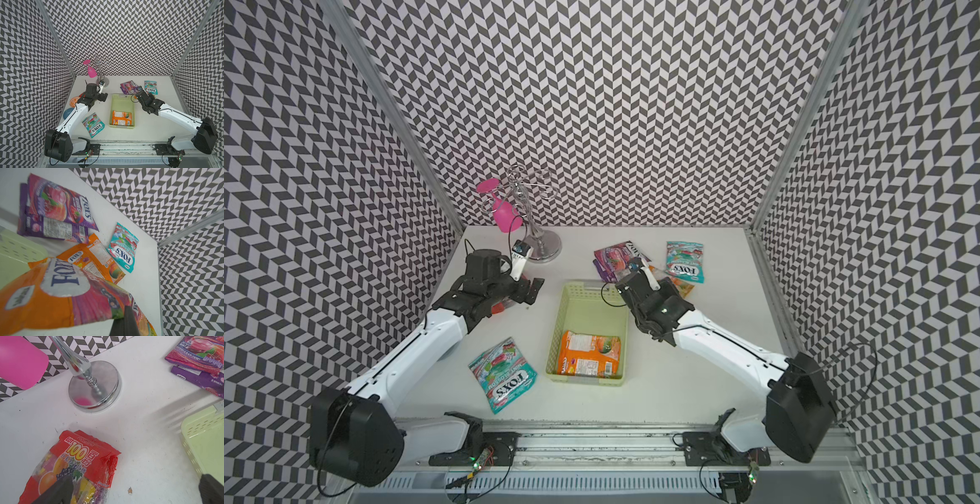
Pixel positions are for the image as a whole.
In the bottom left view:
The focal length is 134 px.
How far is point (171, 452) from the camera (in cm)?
29.0
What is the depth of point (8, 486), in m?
0.33
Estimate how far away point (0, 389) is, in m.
0.43
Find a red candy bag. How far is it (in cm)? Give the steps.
Pixel: (75, 464)
Edge pixels: (36, 466), (106, 500)
Apparent size = √((106 − 36)² + (500 − 466)²) = 78 px
Physical size ≈ 16.5 cm
Distance from the camera = focal length × physical size / apparent size = 134 × 16.5 / 78 = 28.3 cm
